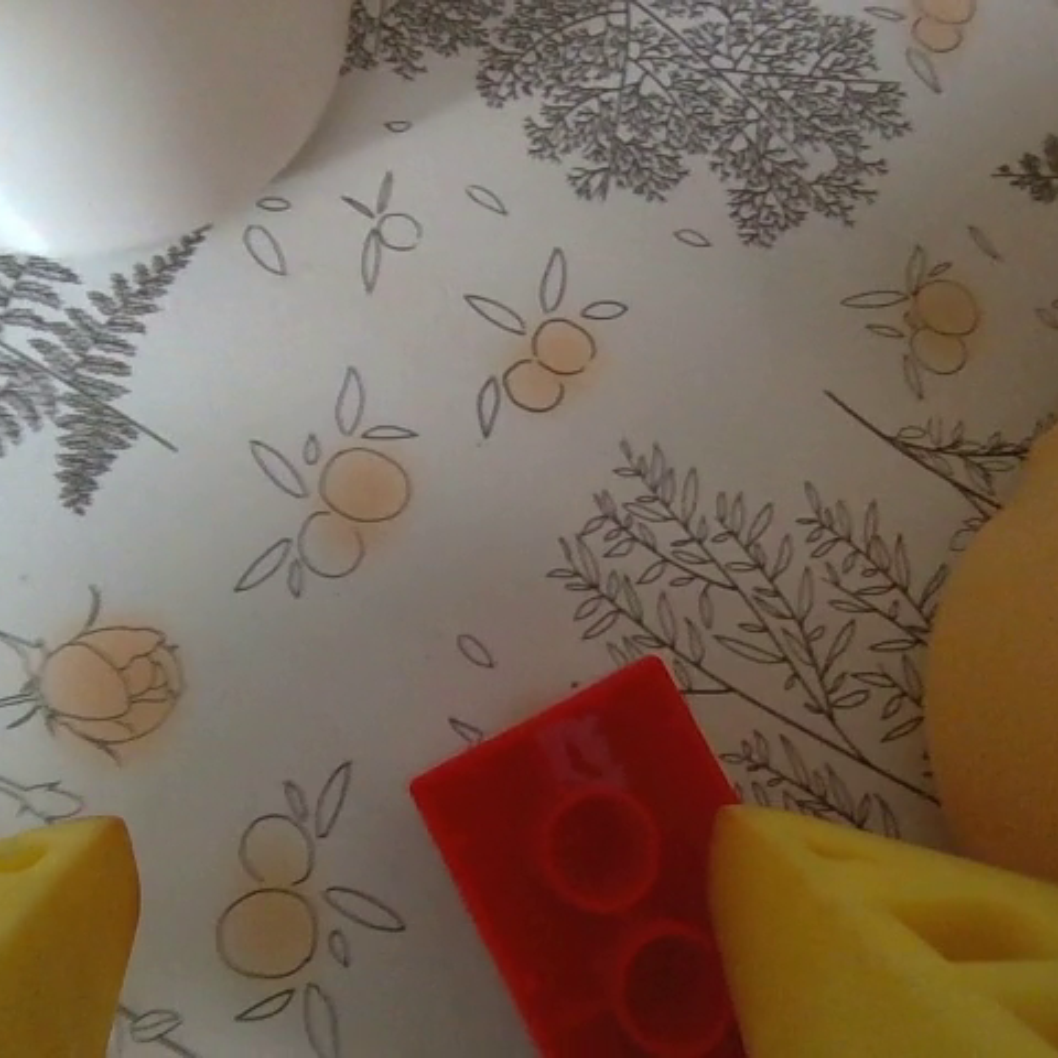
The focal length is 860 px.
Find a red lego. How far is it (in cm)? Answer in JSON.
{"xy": [607, 851], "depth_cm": 9.2}
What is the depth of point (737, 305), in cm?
13.3
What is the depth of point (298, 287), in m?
0.132
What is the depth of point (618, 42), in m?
0.144
